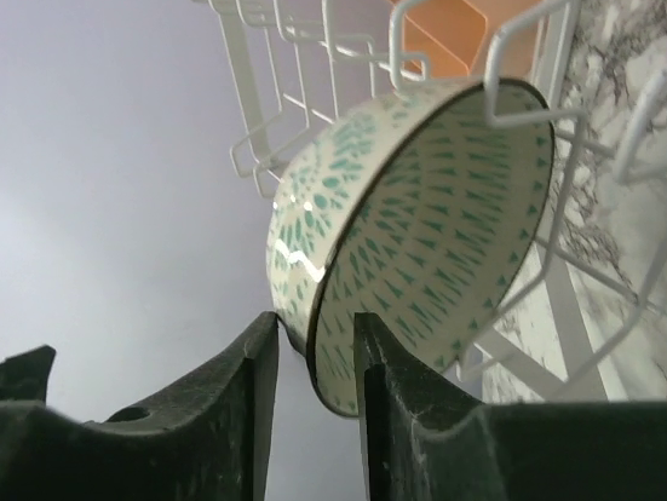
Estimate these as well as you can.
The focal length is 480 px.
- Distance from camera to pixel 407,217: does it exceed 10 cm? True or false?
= True.
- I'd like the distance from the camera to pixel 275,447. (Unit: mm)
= 646
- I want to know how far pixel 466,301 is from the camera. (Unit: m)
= 0.189
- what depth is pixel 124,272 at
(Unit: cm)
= 66.7
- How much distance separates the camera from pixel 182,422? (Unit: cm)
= 6.6
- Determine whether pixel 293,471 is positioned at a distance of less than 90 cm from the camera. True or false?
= True.
